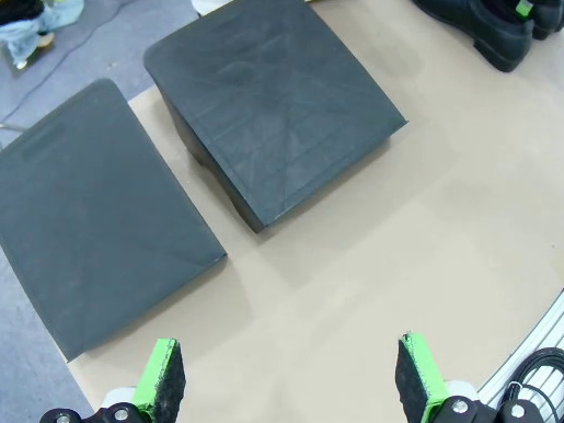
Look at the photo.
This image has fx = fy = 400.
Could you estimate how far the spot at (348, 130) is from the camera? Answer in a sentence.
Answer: The spot at (348, 130) sits about 0.442 m away.
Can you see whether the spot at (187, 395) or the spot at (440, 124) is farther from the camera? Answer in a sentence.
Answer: The spot at (440, 124) is further away.
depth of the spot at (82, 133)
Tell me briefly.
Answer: Roughly 0.396 m.
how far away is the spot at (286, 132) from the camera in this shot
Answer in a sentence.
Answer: I'd estimate 0.431 m.
